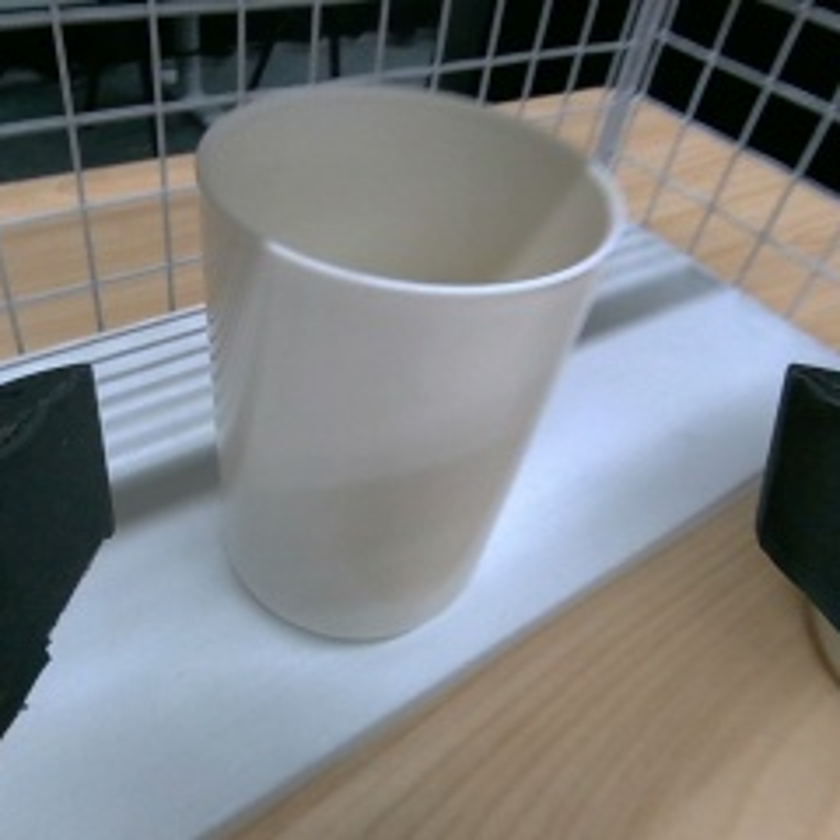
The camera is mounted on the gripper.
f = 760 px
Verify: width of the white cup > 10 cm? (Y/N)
N
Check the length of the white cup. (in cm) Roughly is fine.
11 cm
